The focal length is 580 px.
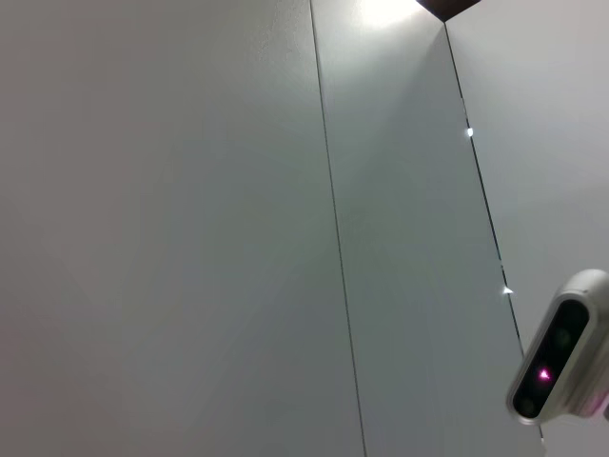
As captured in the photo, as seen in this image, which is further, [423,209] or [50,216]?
[423,209]

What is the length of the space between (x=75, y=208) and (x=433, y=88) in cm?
64.7

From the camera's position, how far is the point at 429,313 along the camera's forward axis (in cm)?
73.0

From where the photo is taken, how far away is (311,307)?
597 mm

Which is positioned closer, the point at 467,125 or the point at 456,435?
the point at 456,435

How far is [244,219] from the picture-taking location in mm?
575

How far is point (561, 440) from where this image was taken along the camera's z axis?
0.833 meters

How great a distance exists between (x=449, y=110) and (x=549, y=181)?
0.628 ft

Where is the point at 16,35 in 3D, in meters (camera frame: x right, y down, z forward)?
(-0.231, -0.161, 0.481)

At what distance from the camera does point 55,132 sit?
476mm

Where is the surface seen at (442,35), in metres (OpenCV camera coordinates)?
(0.254, -0.343, 1.026)

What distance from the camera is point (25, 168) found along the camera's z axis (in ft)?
1.477

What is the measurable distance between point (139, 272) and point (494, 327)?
1.758 feet

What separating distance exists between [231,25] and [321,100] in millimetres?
141

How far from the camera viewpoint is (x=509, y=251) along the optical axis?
0.921 m

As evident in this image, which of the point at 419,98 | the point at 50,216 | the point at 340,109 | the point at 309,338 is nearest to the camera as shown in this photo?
the point at 50,216

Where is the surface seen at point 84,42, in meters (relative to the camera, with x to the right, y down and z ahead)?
(-0.190, -0.168, 0.521)

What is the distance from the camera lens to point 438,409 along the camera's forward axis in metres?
0.676

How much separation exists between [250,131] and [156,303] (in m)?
0.227

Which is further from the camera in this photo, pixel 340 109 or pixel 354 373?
pixel 340 109

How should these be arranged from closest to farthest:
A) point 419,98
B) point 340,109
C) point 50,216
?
point 50,216, point 340,109, point 419,98

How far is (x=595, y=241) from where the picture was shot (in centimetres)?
81.6

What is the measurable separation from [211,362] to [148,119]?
0.229 meters
